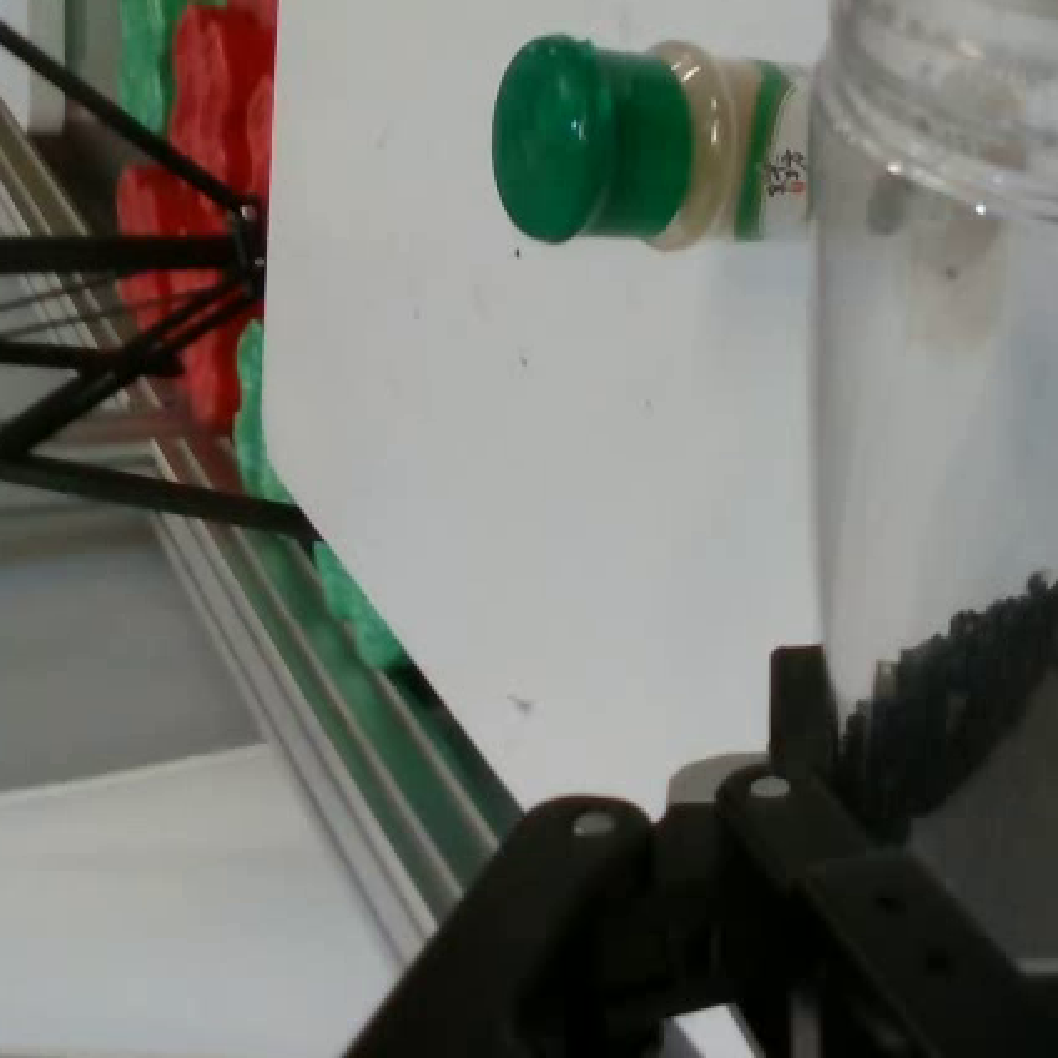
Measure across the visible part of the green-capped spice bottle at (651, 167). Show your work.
Real size ≈ 3.6 cm
Opposite edges: (647, 240), (658, 45)
Size in the image = sqrt((658 - 647)^2 + (240 - 45)^2) = 195 px
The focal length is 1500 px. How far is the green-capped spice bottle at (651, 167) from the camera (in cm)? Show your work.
Distance from the camera = focal length * real size / size in the image = 1500 * 3.6 / 195 = 27.7 cm
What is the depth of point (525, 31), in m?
0.490
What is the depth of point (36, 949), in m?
0.721
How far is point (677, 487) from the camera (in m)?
0.438
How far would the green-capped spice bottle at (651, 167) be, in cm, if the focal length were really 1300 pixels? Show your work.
Distance from the camera = focal length * real size / size in the image = 1300 * 3.6 / 195 = 24.0 cm
